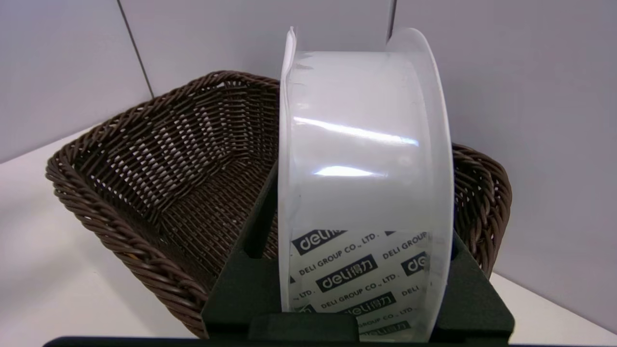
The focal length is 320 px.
Point (x=50, y=245) closer than 7in to the lens?
1. No
2. Yes
1. No
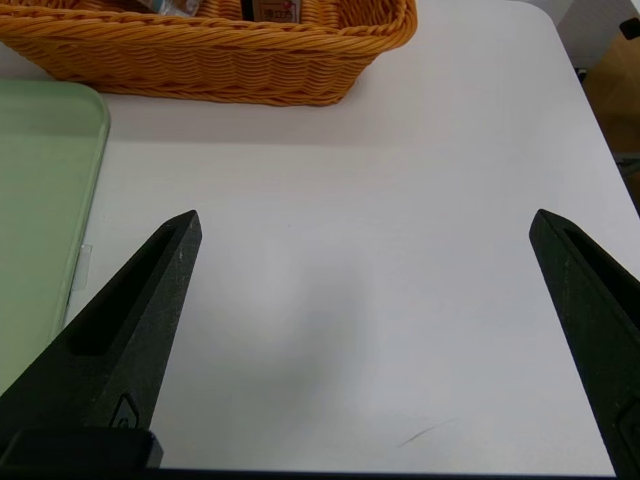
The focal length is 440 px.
Point (x=293, y=181) closer than 20in to the lens?
1. No
2. Yes
2. Yes
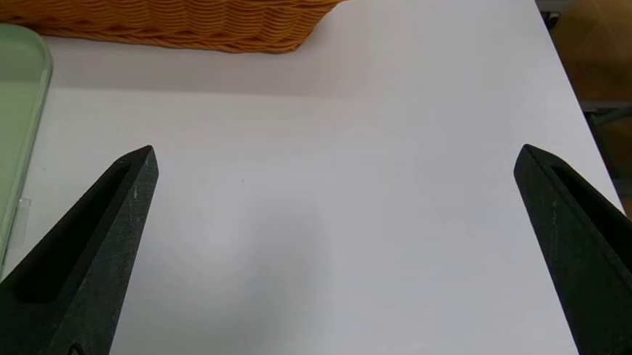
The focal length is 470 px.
Point (x=166, y=66) closer than 7in to the lens?
1. Yes
2. No
2. No
